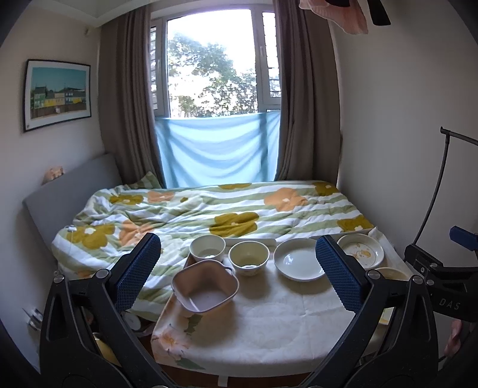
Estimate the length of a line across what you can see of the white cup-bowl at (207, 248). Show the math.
Actual size ≈ 11.3 cm
Opposite edges: (189, 248), (225, 247)
Size in pixels = √((225 − 189)² + (248 − 247)²) = 36 px
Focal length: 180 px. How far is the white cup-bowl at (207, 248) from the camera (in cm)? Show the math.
Depth = focal length × actual size ÷ size in pixels = 180 × 11.3 ÷ 36 = 56.5 cm
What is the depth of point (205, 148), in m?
1.685
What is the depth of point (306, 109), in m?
1.395
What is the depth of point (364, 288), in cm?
5.9
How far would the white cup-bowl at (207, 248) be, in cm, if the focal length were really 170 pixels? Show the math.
Depth = focal length × actual size ÷ size in pixels = 170 × 11.3 ÷ 36 = 53.4 cm
